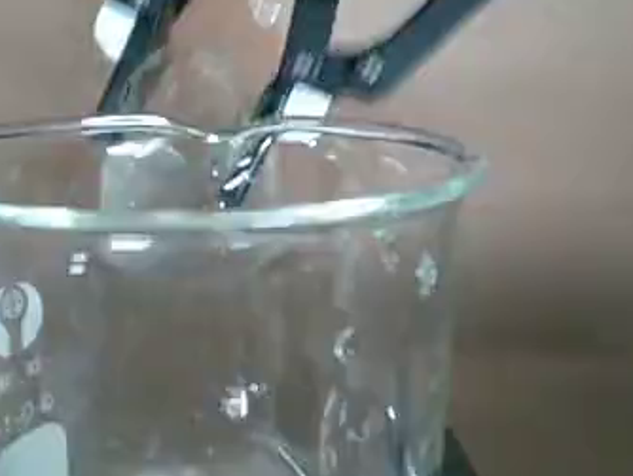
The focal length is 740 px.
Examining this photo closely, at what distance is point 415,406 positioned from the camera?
0.967ft

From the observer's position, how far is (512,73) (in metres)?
0.430

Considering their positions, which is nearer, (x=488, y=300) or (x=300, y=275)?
(x=300, y=275)

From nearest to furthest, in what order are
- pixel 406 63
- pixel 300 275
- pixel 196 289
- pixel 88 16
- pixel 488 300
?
pixel 406 63 → pixel 196 289 → pixel 300 275 → pixel 88 16 → pixel 488 300

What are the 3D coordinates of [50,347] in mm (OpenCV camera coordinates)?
(-71, 30, 192)

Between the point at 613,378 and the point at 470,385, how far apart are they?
0.080 m

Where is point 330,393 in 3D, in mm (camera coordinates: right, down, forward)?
(4, 51, 248)

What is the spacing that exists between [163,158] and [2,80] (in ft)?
0.669

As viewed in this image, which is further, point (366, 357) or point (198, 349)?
point (366, 357)

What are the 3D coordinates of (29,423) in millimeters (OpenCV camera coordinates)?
(-73, 48, 184)

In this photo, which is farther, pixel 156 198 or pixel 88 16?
pixel 88 16

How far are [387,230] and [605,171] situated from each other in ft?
0.684

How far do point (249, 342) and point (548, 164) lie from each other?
257mm

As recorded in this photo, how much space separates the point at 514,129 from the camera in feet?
1.393

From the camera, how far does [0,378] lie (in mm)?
182

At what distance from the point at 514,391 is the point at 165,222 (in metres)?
0.260

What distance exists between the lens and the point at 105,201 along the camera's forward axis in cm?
22.4

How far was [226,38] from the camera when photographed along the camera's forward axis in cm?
39.3

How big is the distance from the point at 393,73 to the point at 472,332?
0.742ft

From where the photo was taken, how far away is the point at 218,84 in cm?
38.8

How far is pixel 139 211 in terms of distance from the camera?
20.7 cm

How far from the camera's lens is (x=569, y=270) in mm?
418

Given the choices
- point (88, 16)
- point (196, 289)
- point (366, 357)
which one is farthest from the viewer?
point (88, 16)
